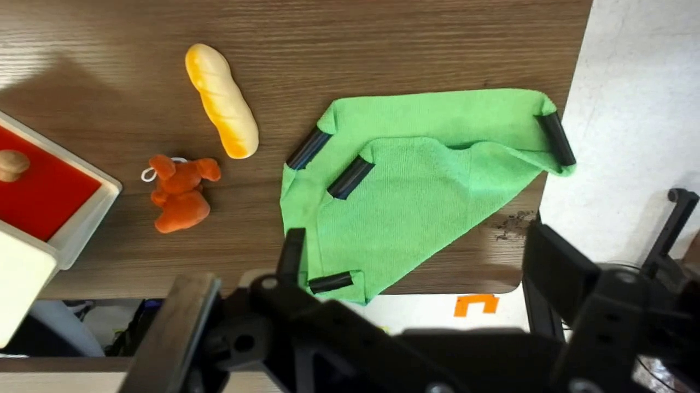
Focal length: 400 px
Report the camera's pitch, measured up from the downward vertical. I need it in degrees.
34 degrees.
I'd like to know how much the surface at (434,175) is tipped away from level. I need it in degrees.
1 degree.
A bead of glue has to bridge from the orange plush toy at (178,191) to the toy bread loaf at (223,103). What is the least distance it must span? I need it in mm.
25 mm.
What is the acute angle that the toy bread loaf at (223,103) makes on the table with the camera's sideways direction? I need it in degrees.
75 degrees.
